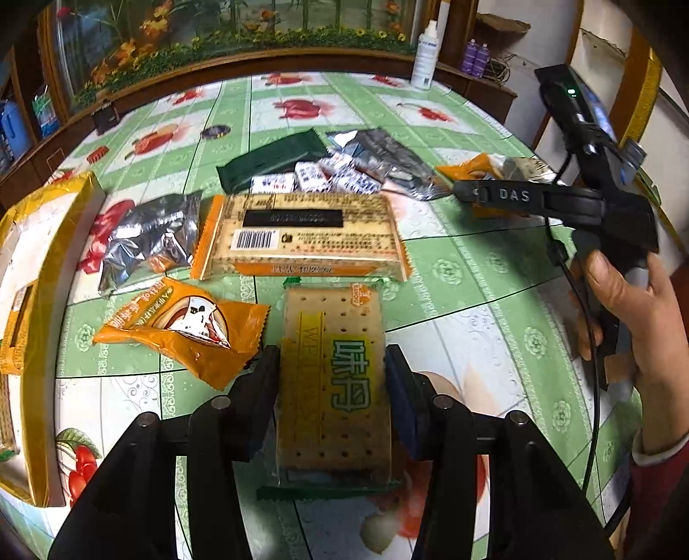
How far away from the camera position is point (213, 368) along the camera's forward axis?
10.2cm

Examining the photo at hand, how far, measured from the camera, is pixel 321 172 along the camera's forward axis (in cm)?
18.7

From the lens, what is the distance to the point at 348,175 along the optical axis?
0.613 feet

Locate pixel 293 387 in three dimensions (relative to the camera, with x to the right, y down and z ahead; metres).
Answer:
(-0.015, 0.041, 0.099)

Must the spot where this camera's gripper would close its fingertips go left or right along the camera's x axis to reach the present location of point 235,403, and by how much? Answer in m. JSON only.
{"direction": "left", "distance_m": 0.030}

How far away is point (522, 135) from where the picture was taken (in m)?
1.050

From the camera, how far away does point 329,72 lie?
43.6 centimetres

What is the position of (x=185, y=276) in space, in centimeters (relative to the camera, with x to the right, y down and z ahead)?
(-9.1, -0.4, 14.8)

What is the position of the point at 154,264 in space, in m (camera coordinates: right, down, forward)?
(-0.110, -0.011, 0.139)

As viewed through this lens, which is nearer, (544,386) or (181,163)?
(544,386)

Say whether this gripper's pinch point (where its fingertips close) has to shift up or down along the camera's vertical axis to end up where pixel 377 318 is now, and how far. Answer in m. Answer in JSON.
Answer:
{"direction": "up", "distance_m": 0.019}

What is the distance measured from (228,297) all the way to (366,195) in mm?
105

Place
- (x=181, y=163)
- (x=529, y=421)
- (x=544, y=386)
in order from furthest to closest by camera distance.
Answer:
(x=181, y=163), (x=544, y=386), (x=529, y=421)

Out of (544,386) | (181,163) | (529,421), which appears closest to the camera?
(529,421)

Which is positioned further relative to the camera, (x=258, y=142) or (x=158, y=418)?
(x=258, y=142)

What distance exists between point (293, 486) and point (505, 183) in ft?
0.607

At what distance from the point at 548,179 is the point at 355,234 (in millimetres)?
224

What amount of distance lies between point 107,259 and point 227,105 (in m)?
0.315

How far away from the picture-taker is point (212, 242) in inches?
5.58

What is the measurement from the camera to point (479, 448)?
0.201 feet

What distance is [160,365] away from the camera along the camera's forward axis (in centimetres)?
11.7

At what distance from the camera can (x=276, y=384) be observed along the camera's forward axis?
0.096 meters

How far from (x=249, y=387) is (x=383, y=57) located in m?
1.368

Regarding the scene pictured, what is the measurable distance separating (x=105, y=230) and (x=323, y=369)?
22.0 centimetres

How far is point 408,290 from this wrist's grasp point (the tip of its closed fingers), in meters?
0.059

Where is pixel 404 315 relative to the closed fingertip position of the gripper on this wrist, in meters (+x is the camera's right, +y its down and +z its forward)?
(0.041, -0.017, 0.012)

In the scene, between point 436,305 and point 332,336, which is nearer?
point 332,336
